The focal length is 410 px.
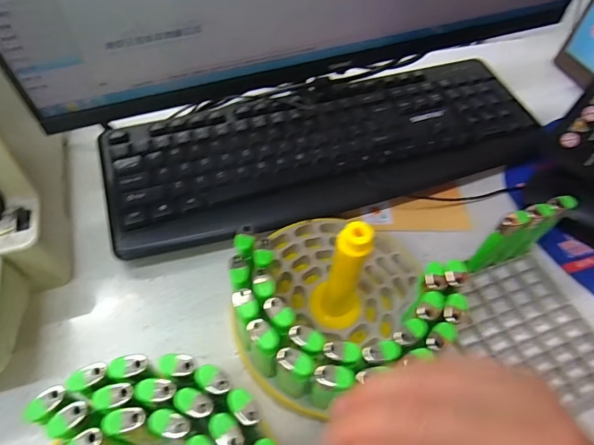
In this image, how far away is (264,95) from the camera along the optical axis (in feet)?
1.390

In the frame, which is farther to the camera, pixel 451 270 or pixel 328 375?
pixel 451 270

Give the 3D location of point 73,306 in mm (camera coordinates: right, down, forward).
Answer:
(-174, 65, 321)

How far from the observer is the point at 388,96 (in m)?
0.442

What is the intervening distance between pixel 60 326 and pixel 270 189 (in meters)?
0.196

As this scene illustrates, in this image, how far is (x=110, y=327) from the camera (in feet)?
1.034

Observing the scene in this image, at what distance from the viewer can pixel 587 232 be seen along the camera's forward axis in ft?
1.283

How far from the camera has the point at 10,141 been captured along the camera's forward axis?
0.970 feet

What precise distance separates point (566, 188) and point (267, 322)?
0.340 metres

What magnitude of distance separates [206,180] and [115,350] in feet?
0.498

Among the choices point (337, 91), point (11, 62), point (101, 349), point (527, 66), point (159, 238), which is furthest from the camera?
point (527, 66)

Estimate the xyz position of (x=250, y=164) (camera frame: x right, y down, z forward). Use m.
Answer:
(-0.042, -0.053, 0.374)

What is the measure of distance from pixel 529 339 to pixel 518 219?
106mm

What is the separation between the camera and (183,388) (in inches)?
8.48

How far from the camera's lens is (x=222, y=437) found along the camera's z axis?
0.666 feet

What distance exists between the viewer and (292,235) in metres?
0.349

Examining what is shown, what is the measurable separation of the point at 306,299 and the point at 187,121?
0.685 ft

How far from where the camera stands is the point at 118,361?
0.220 metres

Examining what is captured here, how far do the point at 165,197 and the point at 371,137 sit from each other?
0.662 feet

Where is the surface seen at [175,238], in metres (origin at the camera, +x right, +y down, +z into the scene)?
(-0.101, 0.013, 0.343)

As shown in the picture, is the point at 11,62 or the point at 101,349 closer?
the point at 11,62

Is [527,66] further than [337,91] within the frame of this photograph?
Yes

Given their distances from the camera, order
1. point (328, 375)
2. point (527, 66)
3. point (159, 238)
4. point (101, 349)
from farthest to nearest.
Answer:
1. point (527, 66)
2. point (159, 238)
3. point (101, 349)
4. point (328, 375)
